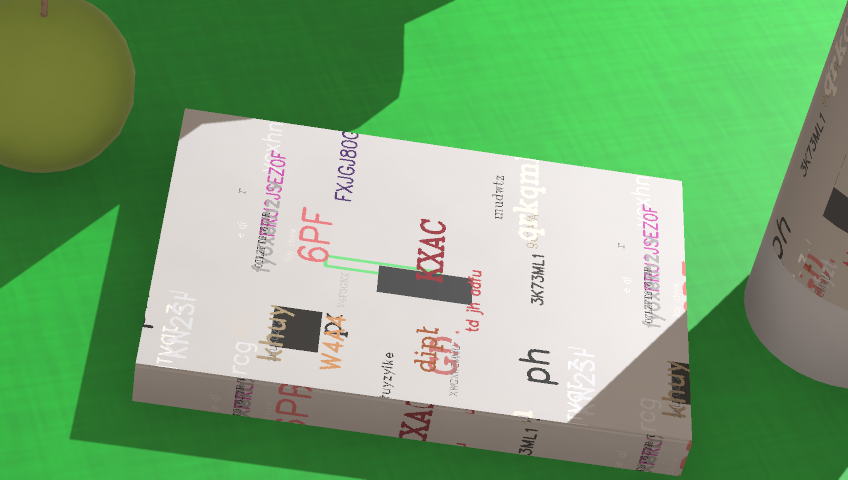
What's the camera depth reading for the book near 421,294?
Close to 845 mm.
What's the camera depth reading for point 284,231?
Close to 857 mm.
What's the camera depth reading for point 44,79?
Close to 841 mm.
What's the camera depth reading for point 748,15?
Close to 1023 mm.
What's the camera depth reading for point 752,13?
Close to 1025 mm.
